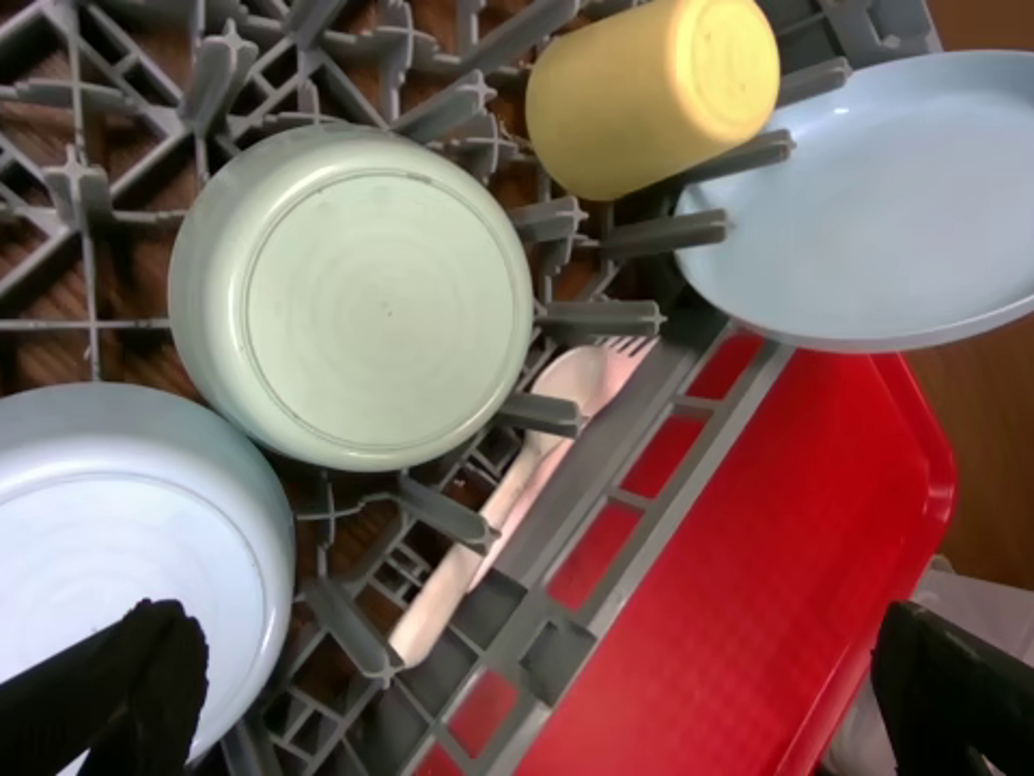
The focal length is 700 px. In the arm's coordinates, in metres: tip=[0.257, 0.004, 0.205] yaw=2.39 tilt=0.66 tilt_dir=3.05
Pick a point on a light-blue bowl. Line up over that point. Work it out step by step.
Light-blue bowl: pixel (44, 561)
Going straight down, the gripper lands at: (284, 461)
Offset right in the picture: about -0.063 m
Offset up in the picture: about -0.014 m
Picture right, in the arm's axes = (cos(yaw), sin(yaw)) = (cos(2.39), sin(2.39)) = (-0.731, 0.683)
Picture up, in the arm's axes = (-sin(yaw), cos(yaw)) = (-0.683, -0.731)
Move = offset right * picture right + offset up * picture up = -0.063 * (-0.731, 0.683) + (-0.014) * (-0.683, -0.731) = (0.056, -0.033) m
Target = tip + move = (0.257, 0.004) + (0.056, -0.033) = (0.313, -0.029) m
Distance to move = sqrt(0.056^2 + (-0.033)^2) = 0.065 m
Lined up before the move (within 0.02 m)? 0.065 >= 0.02, so no
